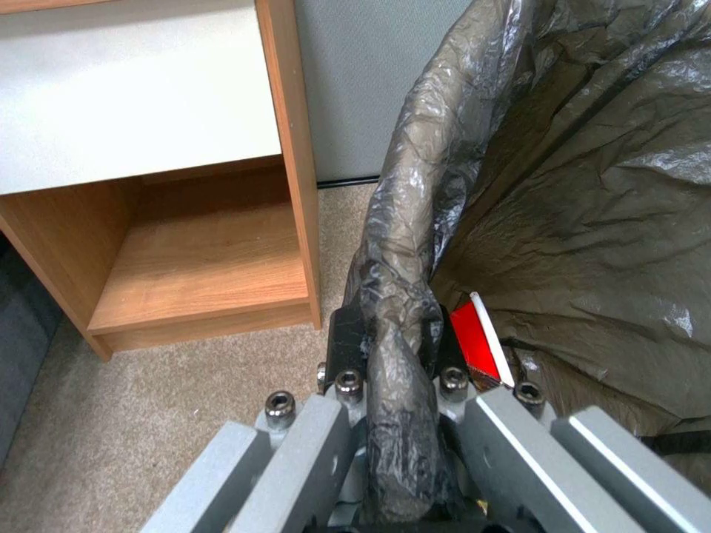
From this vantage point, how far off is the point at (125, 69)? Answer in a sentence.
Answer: The point at (125, 69) sits about 36.8 cm away.
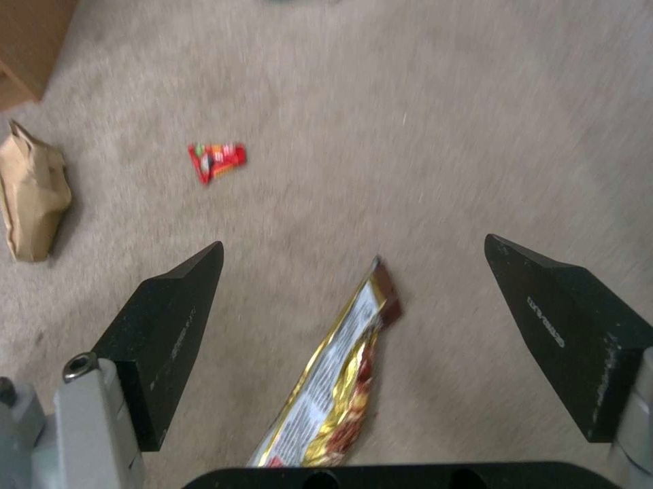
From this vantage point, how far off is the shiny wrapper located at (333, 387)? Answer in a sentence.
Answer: The shiny wrapper located at (333, 387) sits about 29.0 cm away.
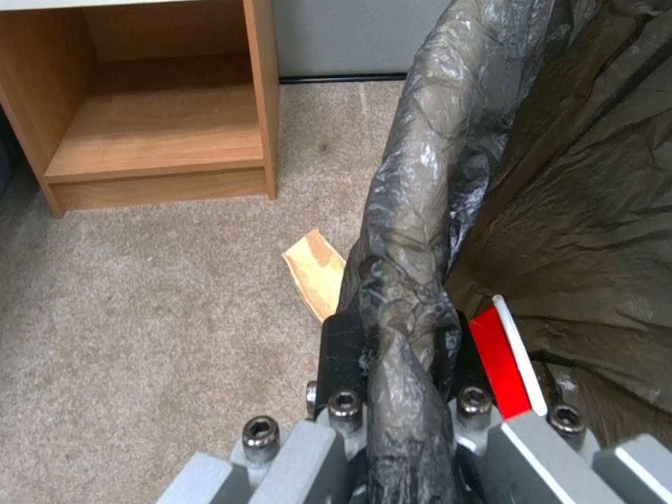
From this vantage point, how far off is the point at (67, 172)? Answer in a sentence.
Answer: The point at (67, 172) sits about 75.0 cm away.
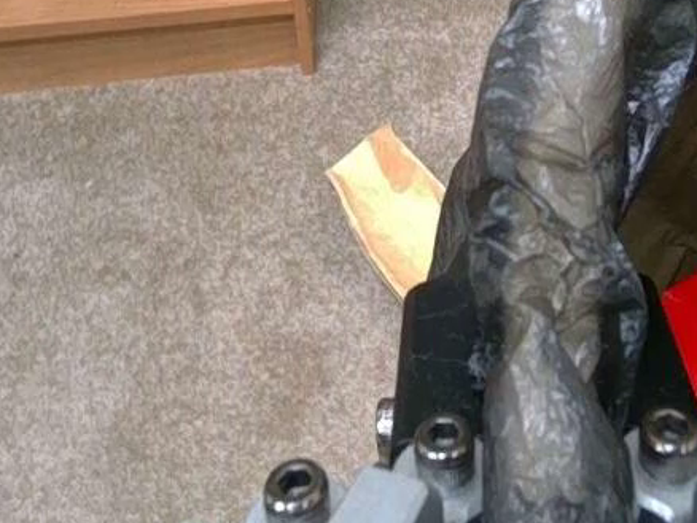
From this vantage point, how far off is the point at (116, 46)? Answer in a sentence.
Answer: The point at (116, 46) sits about 78.5 cm away.
